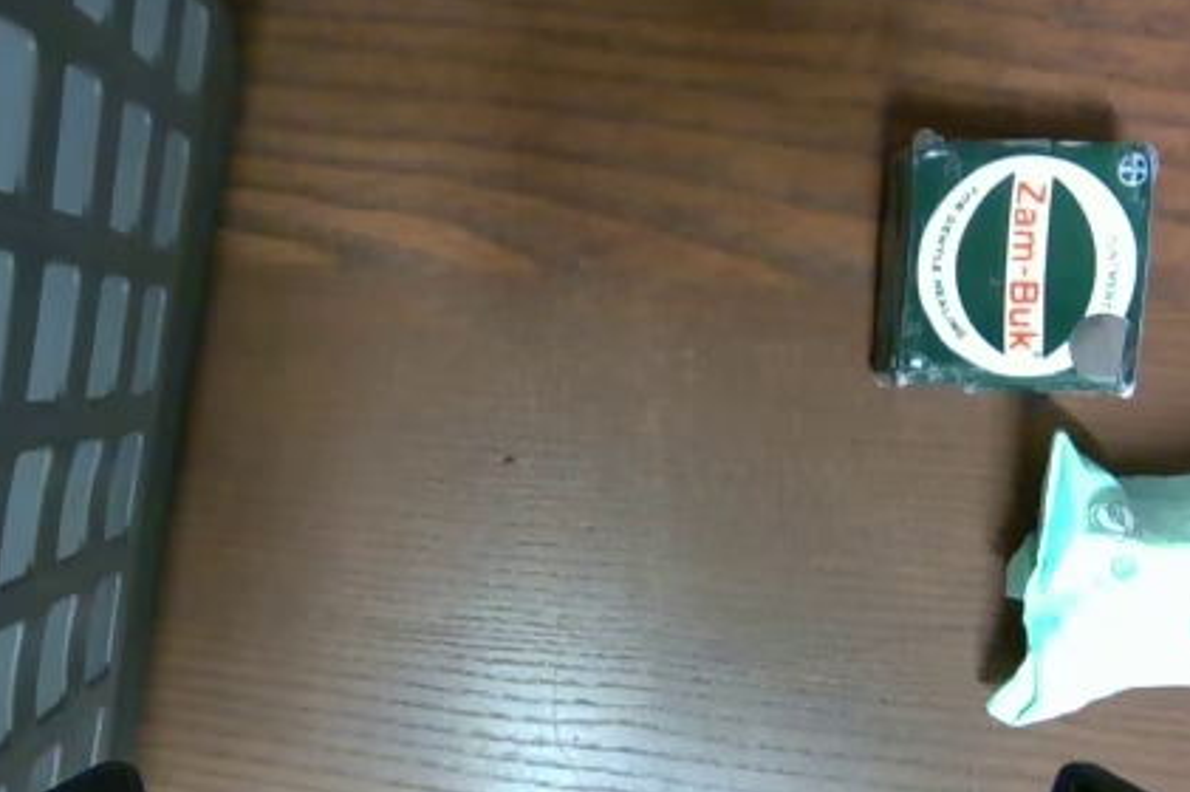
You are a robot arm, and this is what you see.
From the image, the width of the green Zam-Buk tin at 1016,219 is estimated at 6.5 cm.
